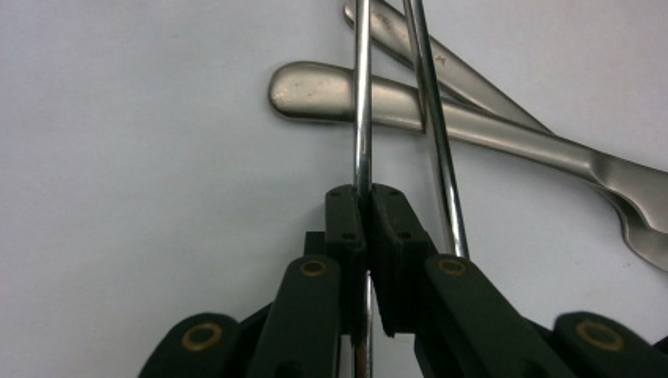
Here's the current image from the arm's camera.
[request] I want to know how far the point at [371, 186] is from the camera.
[reply] ~102 millimeters
[request] What distance is the knife at pixel [470, 125] from the camera at?
[reply] ~115 millimeters
[request] Distance of the point at [111, 266] from the lens?
[reply] ~102 millimeters
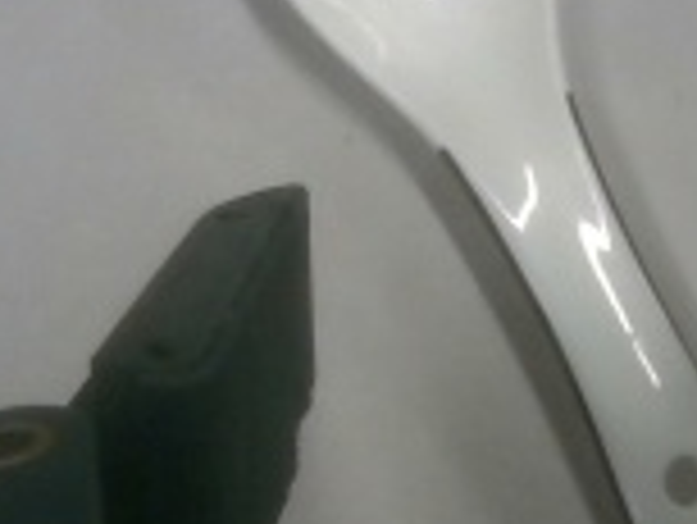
[request] I want to know how far the point at [466, 2] is from the camera.
[reply] ~137 millimeters
[request] What distance is the point at [11, 61] from the camera at?
[reply] ~154 millimeters
[request] Distance of the point at [694, 93] from the lens?
[reply] ~137 millimeters
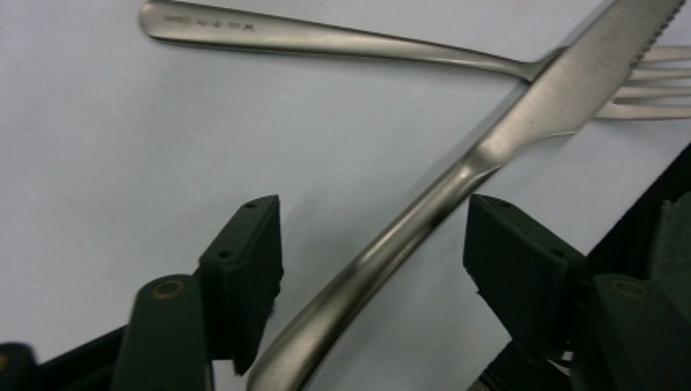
[request] I want to know how far the fork at pixel [343, 38] is from the camera.
[reply] ~117 millimeters
[request] What distance is the point at [100, 225] from the camera at?
[reply] ~121 millimeters
[request] Distance of the point at [372, 28] from the lens?
[reply] ~118 millimeters
